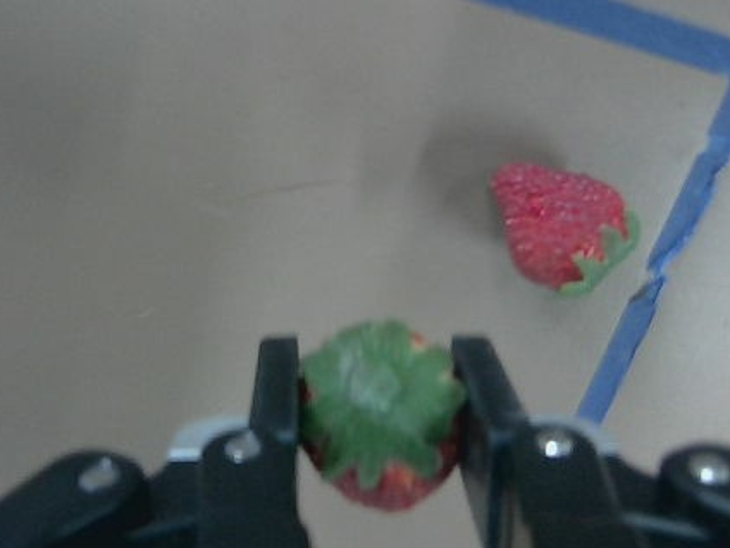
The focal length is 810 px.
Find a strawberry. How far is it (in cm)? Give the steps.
Pixel: (570, 226)
Endpoints: (497, 201), (625, 256)
Size in the image = √((625 − 497)² + (256 − 201)²) = 139 px
Real size ≈ 3.4 cm
Distance = focal length × real size ÷ size in the image = 810 × 3.4 ÷ 139 = 19.8 cm
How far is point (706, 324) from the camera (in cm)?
24.2
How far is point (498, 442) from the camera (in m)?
0.118
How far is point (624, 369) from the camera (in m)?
0.244
